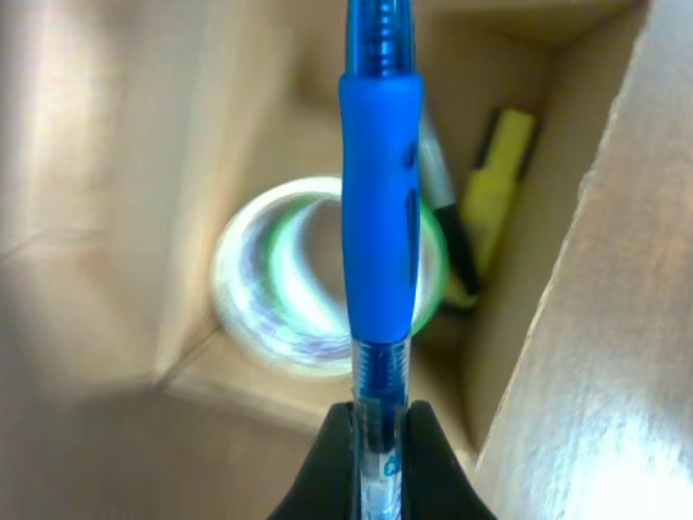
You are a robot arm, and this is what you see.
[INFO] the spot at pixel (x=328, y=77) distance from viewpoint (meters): 0.258
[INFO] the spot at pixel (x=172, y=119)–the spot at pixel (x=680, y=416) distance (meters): 0.356
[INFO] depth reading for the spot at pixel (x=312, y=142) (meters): 0.268
